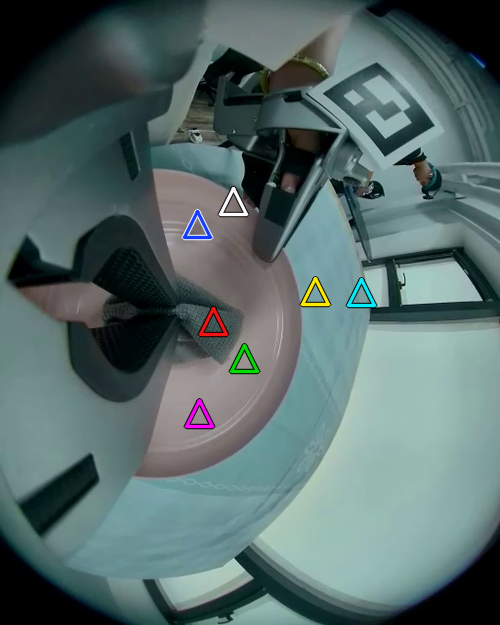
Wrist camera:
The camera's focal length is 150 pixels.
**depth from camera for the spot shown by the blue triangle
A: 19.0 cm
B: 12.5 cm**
B

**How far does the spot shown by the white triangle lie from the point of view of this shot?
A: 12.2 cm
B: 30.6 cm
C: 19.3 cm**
A

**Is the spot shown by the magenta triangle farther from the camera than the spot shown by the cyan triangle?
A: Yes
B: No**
B

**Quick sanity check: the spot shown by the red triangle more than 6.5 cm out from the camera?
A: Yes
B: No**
A

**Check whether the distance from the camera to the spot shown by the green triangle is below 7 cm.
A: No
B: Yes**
A

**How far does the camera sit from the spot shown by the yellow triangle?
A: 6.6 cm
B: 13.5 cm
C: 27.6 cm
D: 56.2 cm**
C

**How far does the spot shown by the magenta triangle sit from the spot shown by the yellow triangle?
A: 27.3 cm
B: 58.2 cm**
A

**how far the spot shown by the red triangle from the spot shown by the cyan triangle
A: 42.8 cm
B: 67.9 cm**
B

